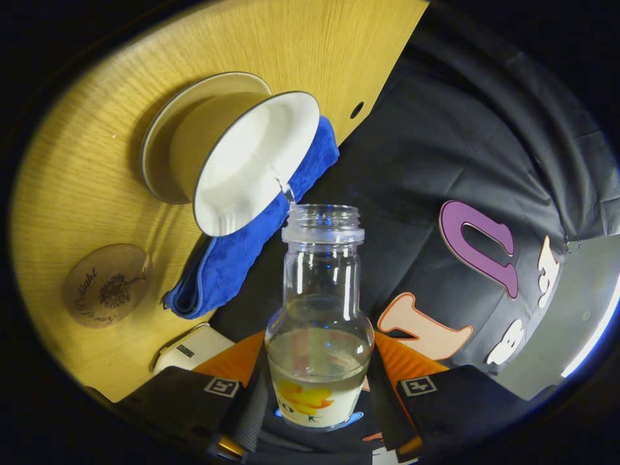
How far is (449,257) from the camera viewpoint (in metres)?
0.45

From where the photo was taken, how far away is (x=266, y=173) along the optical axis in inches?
6.86

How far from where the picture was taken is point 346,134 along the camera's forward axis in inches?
20.19

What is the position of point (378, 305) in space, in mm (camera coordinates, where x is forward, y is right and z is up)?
(438, 158, -194)

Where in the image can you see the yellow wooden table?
(75, 194)

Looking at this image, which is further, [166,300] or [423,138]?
[423,138]

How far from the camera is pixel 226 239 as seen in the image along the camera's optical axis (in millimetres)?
297

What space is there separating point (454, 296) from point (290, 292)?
0.54 metres

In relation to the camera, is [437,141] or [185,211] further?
[437,141]

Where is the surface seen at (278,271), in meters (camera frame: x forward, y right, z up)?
(0.485, -0.078, -0.106)

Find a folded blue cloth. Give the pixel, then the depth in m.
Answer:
(243,248), 0.377 m

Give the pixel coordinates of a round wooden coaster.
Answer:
(104, 284)

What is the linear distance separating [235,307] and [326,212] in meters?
0.49

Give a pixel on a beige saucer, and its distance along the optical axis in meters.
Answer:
(166, 139), 0.101 meters

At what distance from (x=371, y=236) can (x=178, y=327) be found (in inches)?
20.50

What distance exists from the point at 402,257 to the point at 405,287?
8.5cm

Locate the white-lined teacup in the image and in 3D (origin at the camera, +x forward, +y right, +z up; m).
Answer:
(243, 161), at (0.149, -0.053, 0.063)

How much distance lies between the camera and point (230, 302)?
48.4 centimetres

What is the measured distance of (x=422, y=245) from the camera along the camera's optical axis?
0.46 metres

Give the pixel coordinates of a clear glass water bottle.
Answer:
(320, 303)

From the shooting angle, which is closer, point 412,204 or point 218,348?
point 218,348

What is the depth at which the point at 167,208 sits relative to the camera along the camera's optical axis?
17.5 cm

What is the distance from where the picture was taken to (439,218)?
452 millimetres
